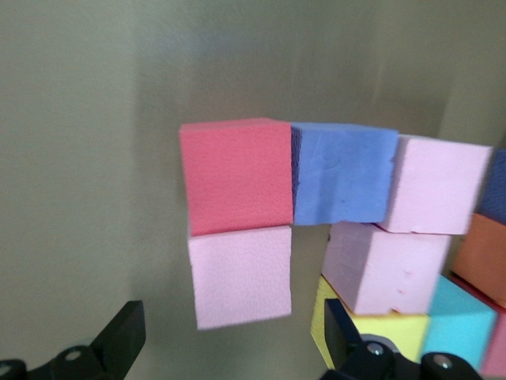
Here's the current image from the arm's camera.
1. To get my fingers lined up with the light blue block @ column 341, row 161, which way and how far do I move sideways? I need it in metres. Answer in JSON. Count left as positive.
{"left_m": -0.062}
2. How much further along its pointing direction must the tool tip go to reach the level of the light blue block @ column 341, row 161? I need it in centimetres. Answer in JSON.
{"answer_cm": 2.3}
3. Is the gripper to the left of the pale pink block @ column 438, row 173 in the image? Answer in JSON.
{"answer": true}
